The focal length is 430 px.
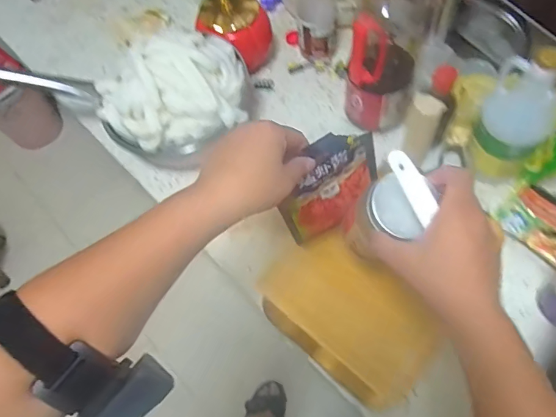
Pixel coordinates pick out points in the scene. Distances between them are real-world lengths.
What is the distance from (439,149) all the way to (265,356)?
84.3 cm

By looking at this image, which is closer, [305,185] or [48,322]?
[48,322]

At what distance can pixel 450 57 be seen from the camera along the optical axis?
25.12 inches

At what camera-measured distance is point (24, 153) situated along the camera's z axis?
5.772 feet

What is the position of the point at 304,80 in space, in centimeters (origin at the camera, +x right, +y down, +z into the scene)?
(4.9, -22.9, 75.6)

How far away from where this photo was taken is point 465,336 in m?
0.29

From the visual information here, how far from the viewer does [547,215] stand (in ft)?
1.89

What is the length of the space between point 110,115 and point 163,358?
0.71 m

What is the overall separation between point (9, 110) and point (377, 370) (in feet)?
5.32

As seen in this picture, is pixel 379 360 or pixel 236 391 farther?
pixel 236 391

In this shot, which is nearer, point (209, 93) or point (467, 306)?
point (467, 306)

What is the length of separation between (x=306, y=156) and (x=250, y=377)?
980 mm

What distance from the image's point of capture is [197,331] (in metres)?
1.15

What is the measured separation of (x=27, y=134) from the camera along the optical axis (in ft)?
5.60

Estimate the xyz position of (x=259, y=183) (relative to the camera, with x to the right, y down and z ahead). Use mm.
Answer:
(-14, -20, 339)

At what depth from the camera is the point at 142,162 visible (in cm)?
67.8

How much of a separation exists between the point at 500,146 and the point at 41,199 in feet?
6.22

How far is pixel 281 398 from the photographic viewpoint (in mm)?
1245

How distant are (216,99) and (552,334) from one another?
53.2 centimetres

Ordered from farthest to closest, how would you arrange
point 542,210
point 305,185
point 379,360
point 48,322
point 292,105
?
point 292,105
point 542,210
point 379,360
point 305,185
point 48,322

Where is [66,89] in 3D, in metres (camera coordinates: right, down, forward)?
(-0.302, -0.172, 0.639)

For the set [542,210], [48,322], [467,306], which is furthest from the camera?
[542,210]

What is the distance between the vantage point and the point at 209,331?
115.6 centimetres
